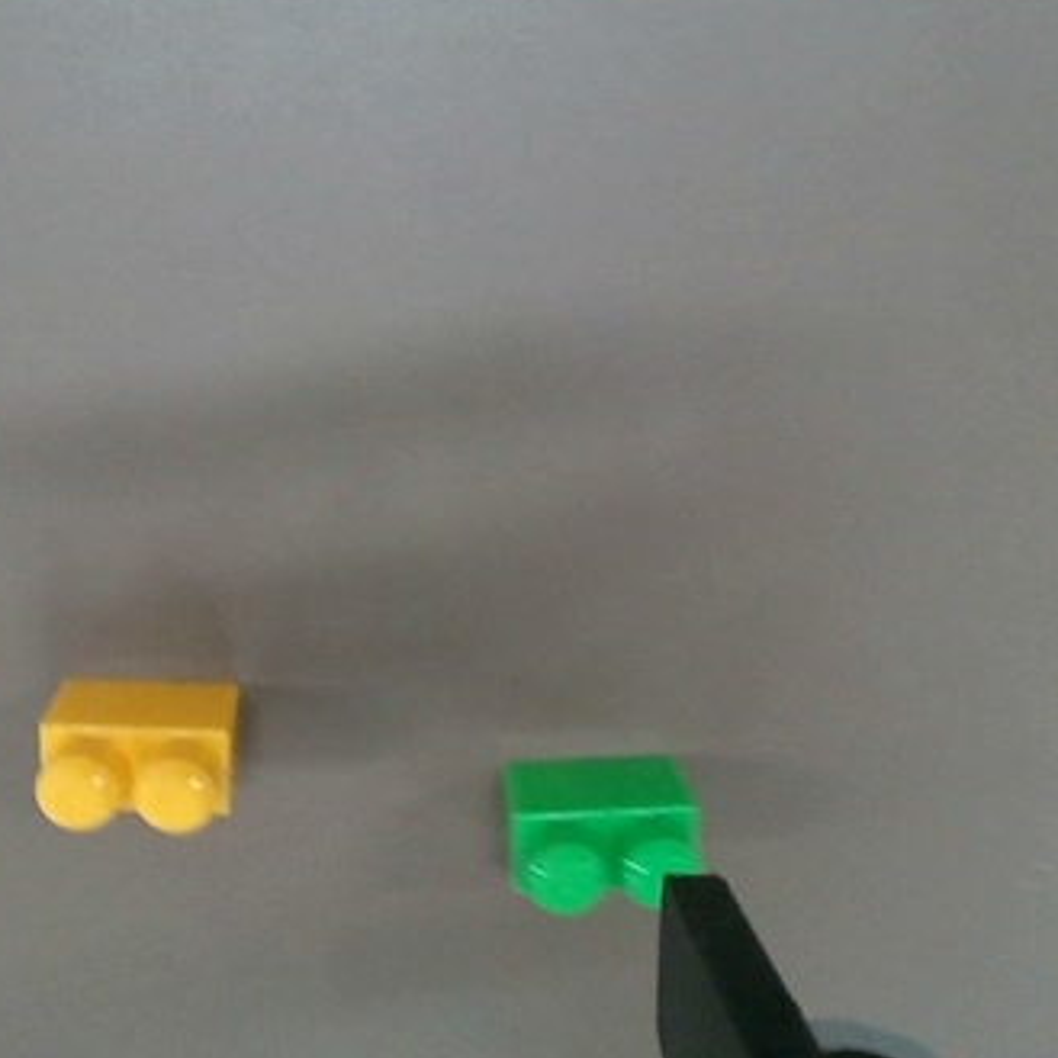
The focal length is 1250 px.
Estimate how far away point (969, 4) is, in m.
0.398
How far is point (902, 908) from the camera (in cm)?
47.7
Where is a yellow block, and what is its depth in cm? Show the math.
Pixel: (149, 750)
Edges: (40, 754), (233, 759)
Apparent size = sqrt((233 - 40)^2 + (759 - 754)^2) = 193 px
Physical size ≈ 6.2 cm
Depth = focal length * physical size / apparent size = 1250 * 6.2 / 193 = 40.2 cm
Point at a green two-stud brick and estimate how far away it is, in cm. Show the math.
Pixel: (599, 824)
Edges: (508, 840), (698, 829)
Apparent size = sqrt((698 - 508)^2 + (840 - 829)^2) = 190 px
Physical size ≈ 6.4 cm
Depth = focal length * physical size / apparent size = 1250 * 6.4 / 190 = 42.1 cm
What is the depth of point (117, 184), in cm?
40.4
